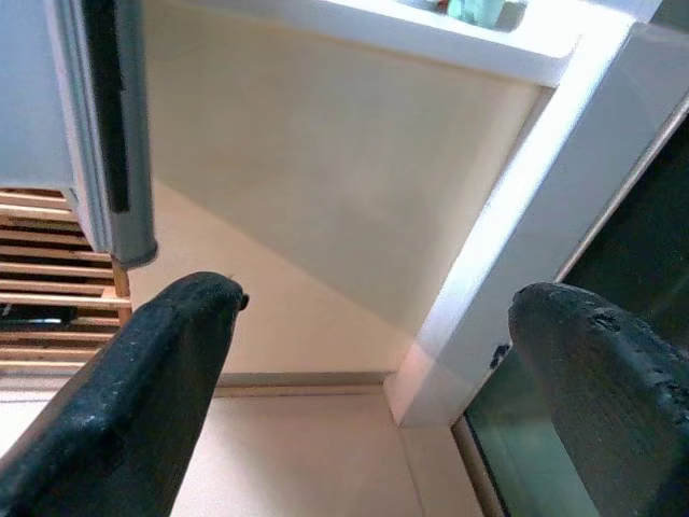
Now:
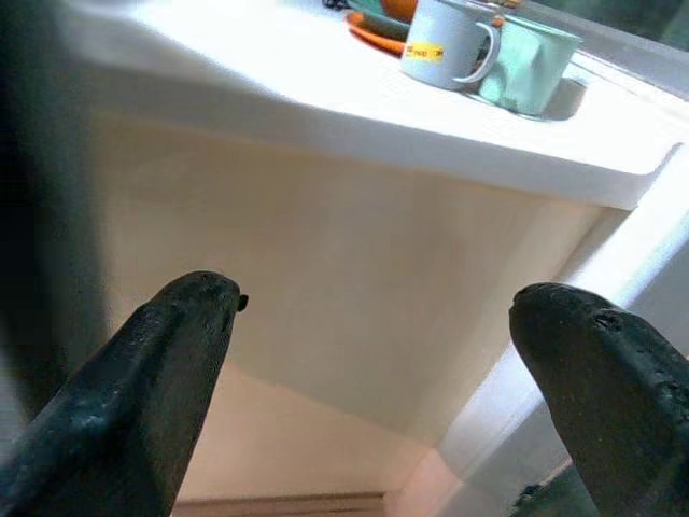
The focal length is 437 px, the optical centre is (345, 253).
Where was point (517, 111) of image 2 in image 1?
[475, 23]
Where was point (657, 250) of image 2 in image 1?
[571, 111]
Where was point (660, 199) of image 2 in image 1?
[572, 75]
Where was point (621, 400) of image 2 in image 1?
on the gripper
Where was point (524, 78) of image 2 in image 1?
out of view
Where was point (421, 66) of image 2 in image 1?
out of view
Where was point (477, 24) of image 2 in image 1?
out of view
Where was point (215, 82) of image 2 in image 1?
out of view
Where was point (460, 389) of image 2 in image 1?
[440, 262]
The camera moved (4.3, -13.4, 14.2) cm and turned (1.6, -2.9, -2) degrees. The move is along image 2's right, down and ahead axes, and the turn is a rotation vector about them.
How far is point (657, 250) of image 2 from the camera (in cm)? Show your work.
In image 1: (571, 111)
Lens distortion: small
With the camera's turn undone = (571, 111) rotated by (-1.6, 2.9, 2) degrees = (602, 129)
Parallax in y = 129 − 250 = -121 px
Pixels from centre = 129 − 253 = -124 px
Depth = (focal length × move down − pixels from centre × move ahead) ÷ parallax = (437 × (-13.4) − (-124) × 14.2) ÷ (-121) = (-5855.8 − (-1760.8)) ÷ (-121) = -4095 ÷ (-121) = 33.8 cm
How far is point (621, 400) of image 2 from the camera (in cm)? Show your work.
In image 1: it moves with the camera, so can't triangulate
Estimated depth ≈ 6.7 cm
